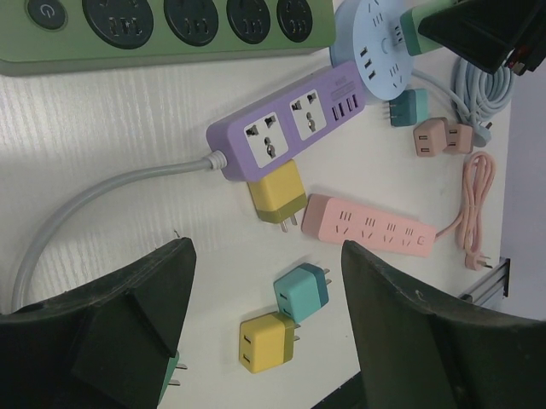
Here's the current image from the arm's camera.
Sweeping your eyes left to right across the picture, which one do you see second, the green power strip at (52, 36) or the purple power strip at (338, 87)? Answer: The purple power strip.
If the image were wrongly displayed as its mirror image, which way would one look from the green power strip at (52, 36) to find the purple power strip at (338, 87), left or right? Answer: Left.
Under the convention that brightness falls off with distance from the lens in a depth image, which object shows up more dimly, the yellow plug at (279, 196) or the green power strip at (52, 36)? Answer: The yellow plug.
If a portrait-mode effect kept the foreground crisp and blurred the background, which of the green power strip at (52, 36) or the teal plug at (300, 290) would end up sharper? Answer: The green power strip.
